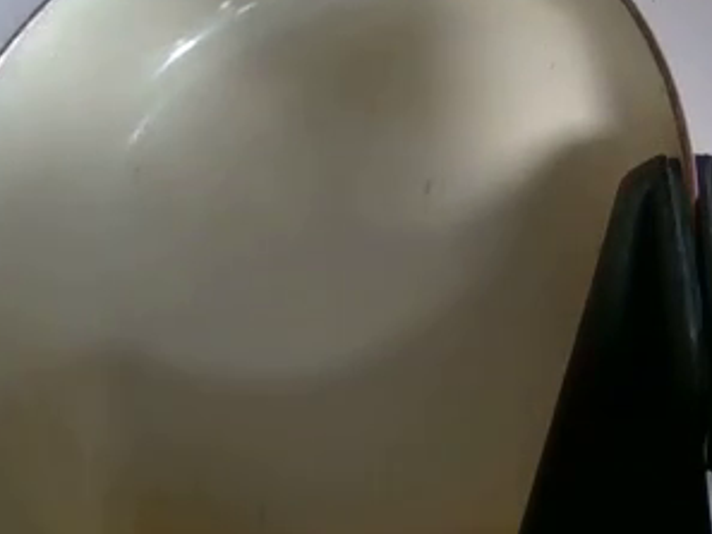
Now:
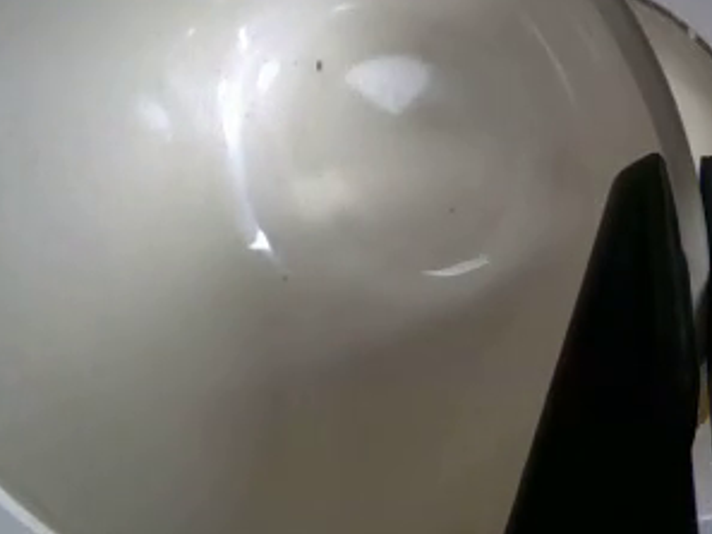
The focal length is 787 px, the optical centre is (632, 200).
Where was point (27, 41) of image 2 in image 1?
out of view
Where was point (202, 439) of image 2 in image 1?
out of view
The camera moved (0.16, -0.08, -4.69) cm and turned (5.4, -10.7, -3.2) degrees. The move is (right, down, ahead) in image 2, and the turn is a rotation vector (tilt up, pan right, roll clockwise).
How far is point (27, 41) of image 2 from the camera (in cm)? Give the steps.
In image 1: out of view, so can't triangulate
Depth by eye: about 14.2 cm
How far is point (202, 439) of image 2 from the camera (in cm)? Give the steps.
In image 1: out of view, so can't triangulate
Depth by eye: about 15.8 cm
